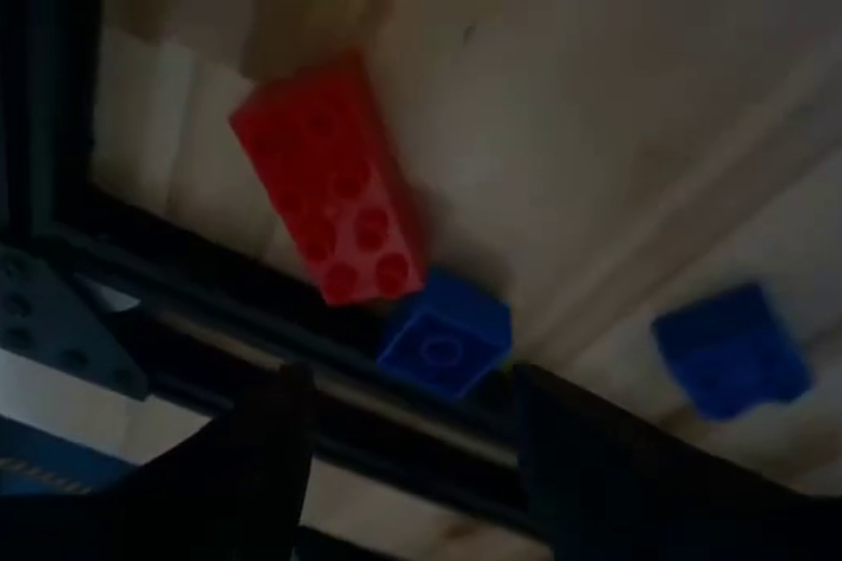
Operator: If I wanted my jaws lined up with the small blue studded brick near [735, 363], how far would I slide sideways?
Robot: For the small blue studded brick near [735, 363]: 94 mm to the right.
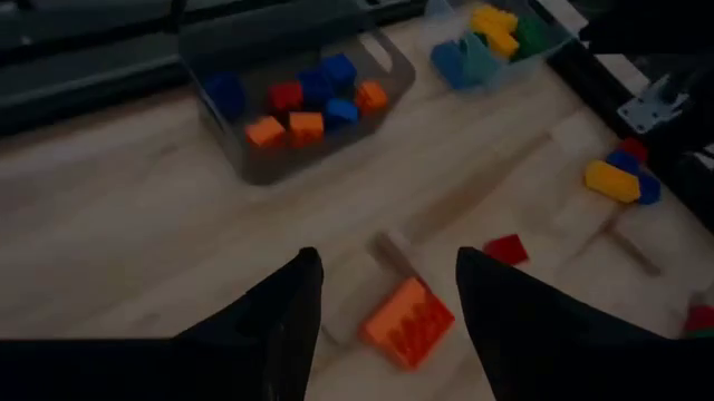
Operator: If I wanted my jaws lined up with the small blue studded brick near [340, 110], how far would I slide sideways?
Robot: For the small blue studded brick near [340, 110]: 30 mm to the left.
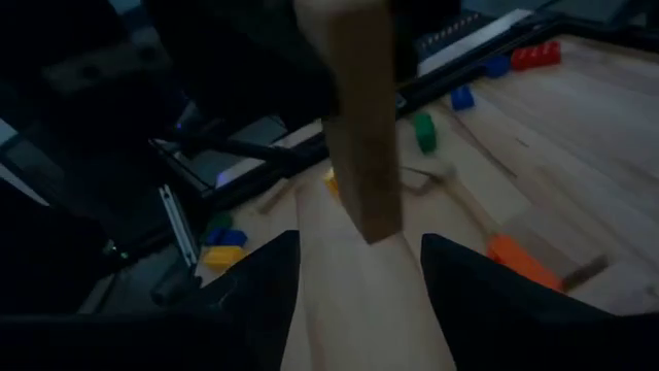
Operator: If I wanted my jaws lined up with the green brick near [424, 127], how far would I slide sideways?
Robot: For the green brick near [424, 127]: 123 mm to the right.
